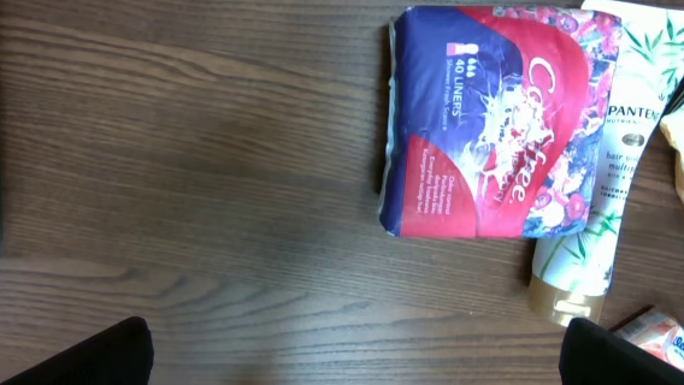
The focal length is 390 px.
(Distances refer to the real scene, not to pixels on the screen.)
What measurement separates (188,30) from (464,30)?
17.2 centimetres

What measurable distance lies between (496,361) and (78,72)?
0.380 m

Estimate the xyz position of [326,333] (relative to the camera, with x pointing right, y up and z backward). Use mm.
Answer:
(-12, -113, -310)

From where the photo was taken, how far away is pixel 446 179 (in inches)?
8.83

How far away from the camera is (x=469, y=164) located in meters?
0.221

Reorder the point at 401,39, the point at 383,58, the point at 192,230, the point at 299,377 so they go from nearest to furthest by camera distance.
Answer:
1. the point at 401,39
2. the point at 383,58
3. the point at 192,230
4. the point at 299,377

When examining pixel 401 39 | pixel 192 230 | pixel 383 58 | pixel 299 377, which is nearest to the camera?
pixel 401 39

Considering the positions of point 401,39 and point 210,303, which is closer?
point 401,39

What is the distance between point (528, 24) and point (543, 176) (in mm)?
83

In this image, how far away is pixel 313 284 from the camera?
0.300 metres

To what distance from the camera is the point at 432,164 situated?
0.729 feet

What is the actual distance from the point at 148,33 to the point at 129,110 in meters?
0.052

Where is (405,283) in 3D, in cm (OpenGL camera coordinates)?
(4.9, -7.1, -30.2)

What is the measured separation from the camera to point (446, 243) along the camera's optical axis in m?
0.295

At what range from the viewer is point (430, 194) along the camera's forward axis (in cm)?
22.7

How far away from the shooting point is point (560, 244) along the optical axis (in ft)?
0.830

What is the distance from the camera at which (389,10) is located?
25.6cm

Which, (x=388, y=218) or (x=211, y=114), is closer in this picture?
(x=388, y=218)

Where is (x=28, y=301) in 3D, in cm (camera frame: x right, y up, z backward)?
(-24.0, -8.3, -29.8)

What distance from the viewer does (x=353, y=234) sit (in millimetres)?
291

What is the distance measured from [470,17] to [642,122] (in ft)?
0.404

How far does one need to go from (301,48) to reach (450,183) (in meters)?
0.131

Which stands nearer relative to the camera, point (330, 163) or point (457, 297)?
point (330, 163)
